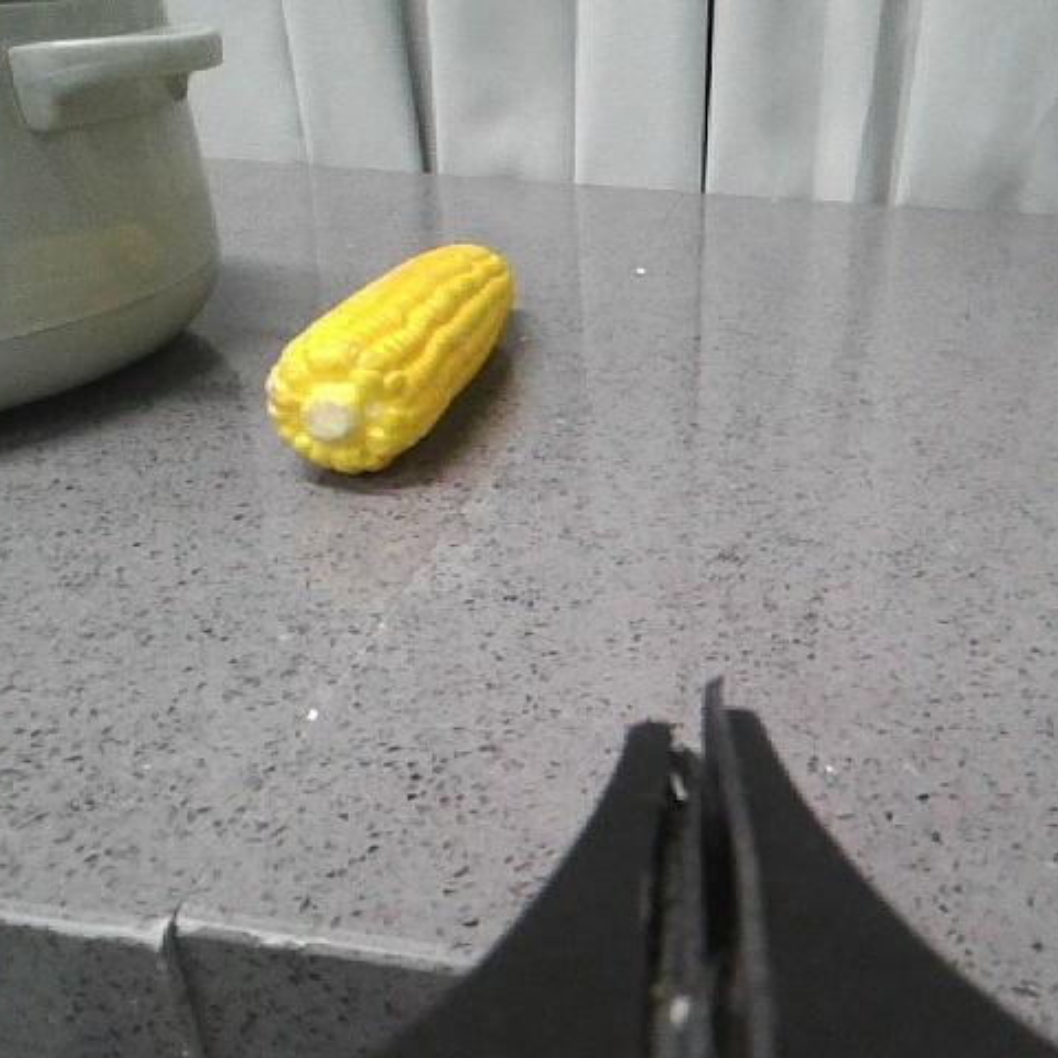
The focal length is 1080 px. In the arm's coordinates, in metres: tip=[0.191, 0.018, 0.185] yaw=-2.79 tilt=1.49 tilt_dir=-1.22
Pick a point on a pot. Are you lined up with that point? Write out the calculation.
Pot: at (78, 210)
Where the gripper would land if lowered vertically: below the picture
Offset right in the picture: about -0.196 m
Offset up in the picture: about 0.265 m
Picture right, in the arm's axes = (cos(yaw), sin(yaw)) = (cos(-2.79), sin(-2.79)) = (-0.939, -0.344)
Picture up, in the arm's axes = (-sin(yaw), cos(yaw)) = (0.344, -0.939)
Move = offset right * picture right + offset up * picture up = -0.196 * (-0.939, -0.344) + 0.265 * (0.344, -0.939) = (0.275, -0.181) m
Target = tip + move = (0.191, 0.018) + (0.275, -0.181) = (0.466, -0.163) m
Length of the move = sqrt(0.275^2 + (-0.181)^2) = 0.329 m
Lined up (within 0.02 m)? 0.329 >= 0.02, so no
